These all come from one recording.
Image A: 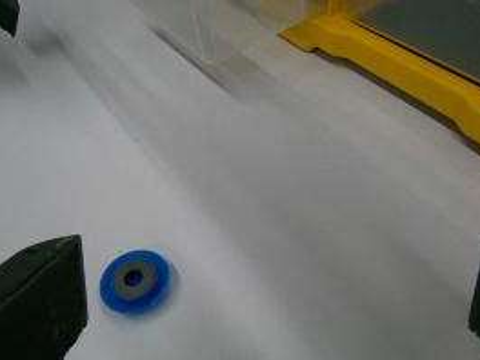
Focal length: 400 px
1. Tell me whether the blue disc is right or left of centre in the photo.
left
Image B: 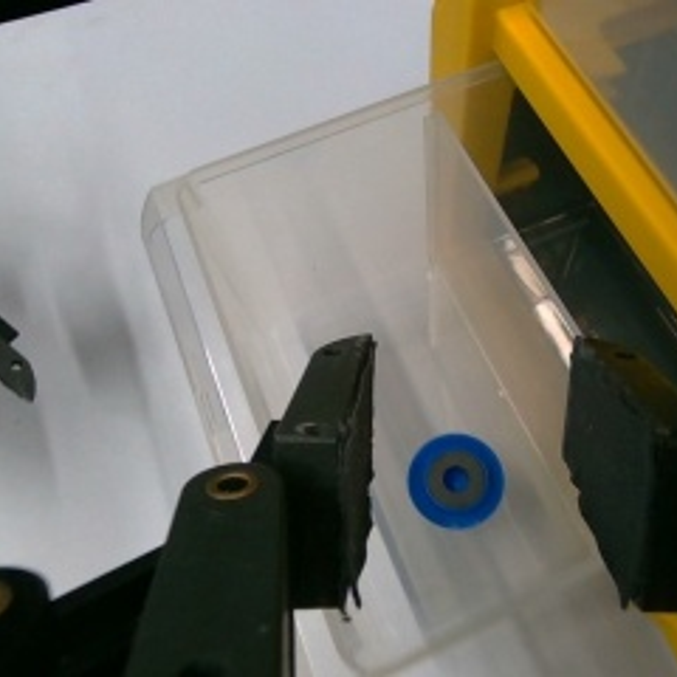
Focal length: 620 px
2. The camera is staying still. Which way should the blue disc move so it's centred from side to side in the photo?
left
